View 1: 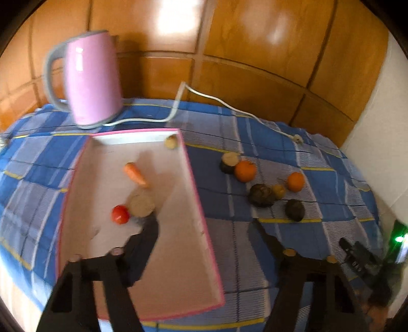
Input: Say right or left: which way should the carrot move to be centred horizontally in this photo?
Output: Right
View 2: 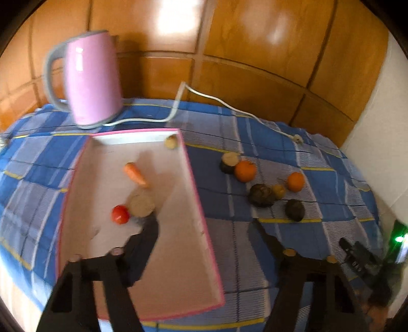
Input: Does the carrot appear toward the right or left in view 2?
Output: Left
